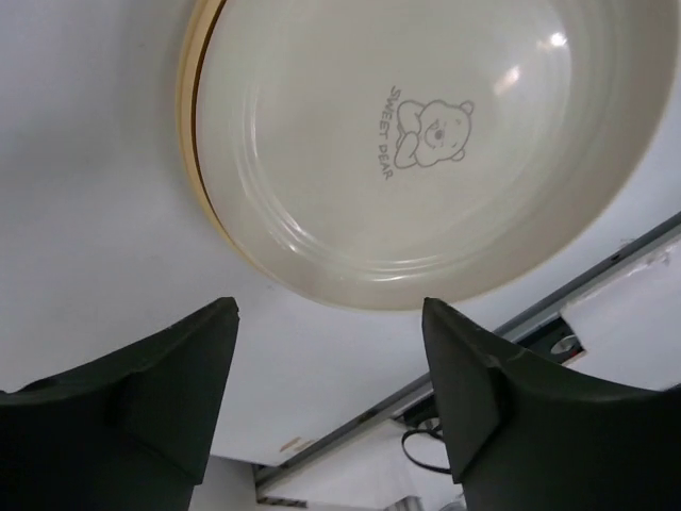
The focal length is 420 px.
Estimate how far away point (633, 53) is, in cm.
18.4
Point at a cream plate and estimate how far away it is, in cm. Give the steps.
Position in the image: (400, 151)
Opposite edges: (197, 154), (642, 154)
Apparent size = 642 - 197 = 445 px
Real size ≈ 21.1 cm
Depth = focal length * real size / apparent size = 420 * 21.1 / 445 = 19.9 cm
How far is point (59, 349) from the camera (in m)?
0.25
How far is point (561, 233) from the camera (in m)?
0.23
